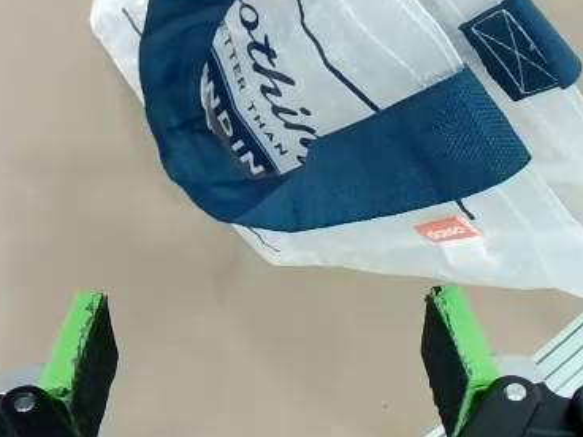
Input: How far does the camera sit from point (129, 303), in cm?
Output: 43.5
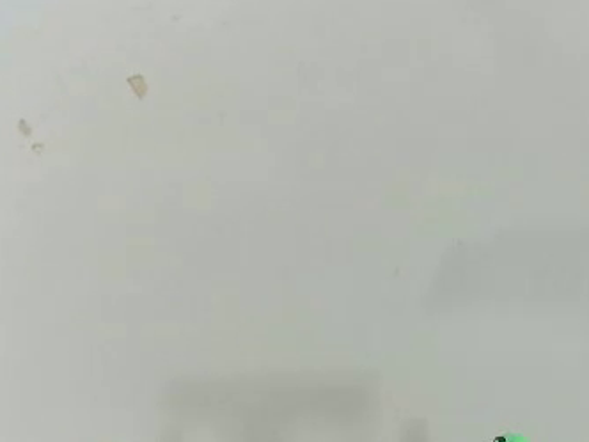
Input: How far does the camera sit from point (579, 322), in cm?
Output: 23.7
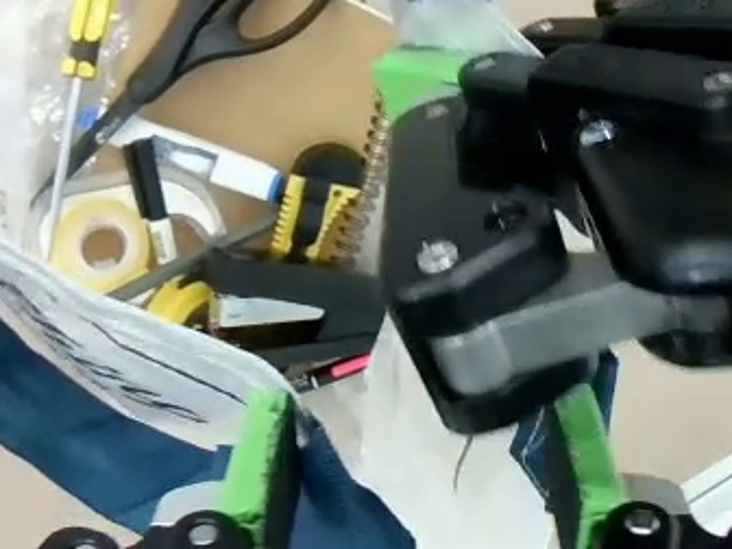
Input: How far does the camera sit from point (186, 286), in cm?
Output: 40.8
